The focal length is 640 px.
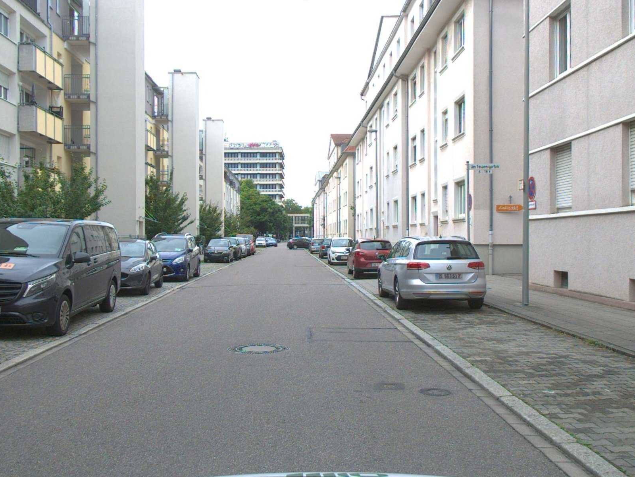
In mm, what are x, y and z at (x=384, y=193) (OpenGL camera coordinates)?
(4410, 2798, -42374)

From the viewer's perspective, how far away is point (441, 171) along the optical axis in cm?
2810

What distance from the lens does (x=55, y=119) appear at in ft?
107

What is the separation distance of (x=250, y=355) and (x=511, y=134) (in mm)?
17652

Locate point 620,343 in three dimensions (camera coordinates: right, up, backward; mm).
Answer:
(4007, -1319, -8572)

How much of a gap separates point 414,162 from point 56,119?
18.7 meters

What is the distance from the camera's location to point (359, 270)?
78.2 feet

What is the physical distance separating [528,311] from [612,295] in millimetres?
1904

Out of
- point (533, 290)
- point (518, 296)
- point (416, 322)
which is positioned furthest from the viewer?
point (533, 290)

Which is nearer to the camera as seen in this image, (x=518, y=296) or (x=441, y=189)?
(x=518, y=296)

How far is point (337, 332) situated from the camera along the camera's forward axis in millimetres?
9960

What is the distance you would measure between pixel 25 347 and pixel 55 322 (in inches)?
42.1

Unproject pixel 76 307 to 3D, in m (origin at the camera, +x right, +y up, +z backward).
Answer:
(-4.33, -1.17, -11.40)

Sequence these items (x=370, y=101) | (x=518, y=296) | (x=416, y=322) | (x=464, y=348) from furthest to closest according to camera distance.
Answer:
(x=370, y=101)
(x=518, y=296)
(x=416, y=322)
(x=464, y=348)

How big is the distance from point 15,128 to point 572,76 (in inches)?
984

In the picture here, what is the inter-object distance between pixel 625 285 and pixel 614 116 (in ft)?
10.2

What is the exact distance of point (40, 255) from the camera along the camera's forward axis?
10613 mm

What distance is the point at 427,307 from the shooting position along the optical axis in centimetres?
1352

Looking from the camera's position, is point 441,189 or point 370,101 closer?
point 441,189

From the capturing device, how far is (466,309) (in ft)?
42.9

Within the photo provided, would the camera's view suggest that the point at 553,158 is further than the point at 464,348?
Yes

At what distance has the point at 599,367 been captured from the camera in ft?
24.0

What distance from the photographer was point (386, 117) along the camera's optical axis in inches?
1634
